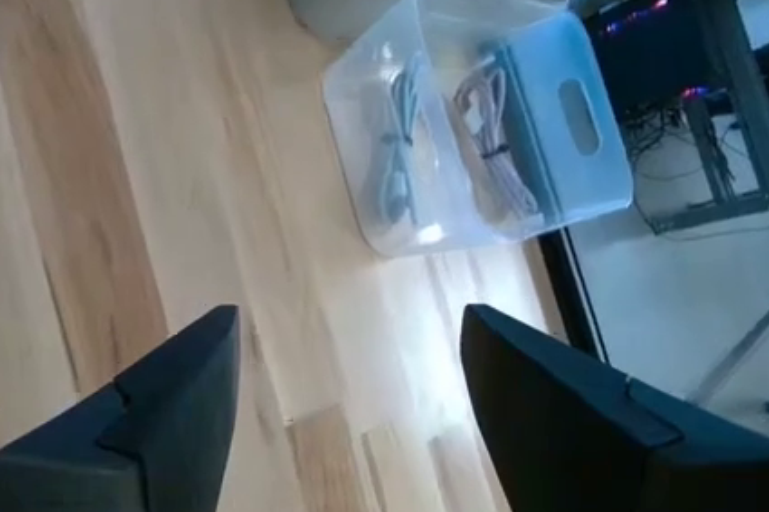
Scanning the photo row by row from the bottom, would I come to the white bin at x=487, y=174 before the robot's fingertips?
No.
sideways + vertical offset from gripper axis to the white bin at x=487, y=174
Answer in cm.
11.8 cm to the right; 5.6 cm down.
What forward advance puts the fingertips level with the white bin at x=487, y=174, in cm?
Approximately 30.6 cm.
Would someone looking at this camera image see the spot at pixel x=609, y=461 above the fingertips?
No.
